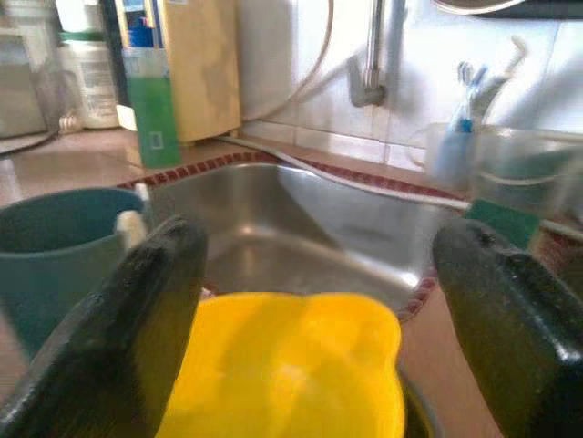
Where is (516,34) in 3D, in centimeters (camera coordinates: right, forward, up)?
(27.6, 44.8, 22.0)

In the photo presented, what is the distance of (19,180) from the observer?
1.737ft

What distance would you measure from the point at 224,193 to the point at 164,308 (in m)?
0.577

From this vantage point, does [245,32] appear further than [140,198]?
Yes

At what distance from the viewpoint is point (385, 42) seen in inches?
21.43

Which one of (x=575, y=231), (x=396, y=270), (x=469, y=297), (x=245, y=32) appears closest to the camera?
(x=469, y=297)

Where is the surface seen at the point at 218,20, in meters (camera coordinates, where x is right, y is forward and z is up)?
(-0.129, 0.633, 0.334)

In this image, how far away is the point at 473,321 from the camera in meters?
0.079

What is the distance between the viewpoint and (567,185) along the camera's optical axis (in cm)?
38.4

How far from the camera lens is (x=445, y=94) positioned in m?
0.519

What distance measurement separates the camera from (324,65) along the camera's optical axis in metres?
0.621

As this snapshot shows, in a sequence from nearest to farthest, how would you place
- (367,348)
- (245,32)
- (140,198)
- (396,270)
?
(367,348)
(140,198)
(396,270)
(245,32)

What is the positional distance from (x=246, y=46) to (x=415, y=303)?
61.0cm

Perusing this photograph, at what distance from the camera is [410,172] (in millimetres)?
567

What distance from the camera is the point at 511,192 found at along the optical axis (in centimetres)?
39.2

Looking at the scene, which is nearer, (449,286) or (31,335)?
(449,286)

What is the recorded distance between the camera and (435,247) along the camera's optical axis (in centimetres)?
9.8

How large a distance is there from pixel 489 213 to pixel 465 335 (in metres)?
0.328

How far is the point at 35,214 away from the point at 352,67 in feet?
1.431

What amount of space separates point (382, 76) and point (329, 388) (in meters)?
0.499

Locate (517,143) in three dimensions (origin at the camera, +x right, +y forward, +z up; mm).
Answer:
(240, 388, 74)

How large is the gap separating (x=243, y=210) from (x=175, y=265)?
1.933 feet
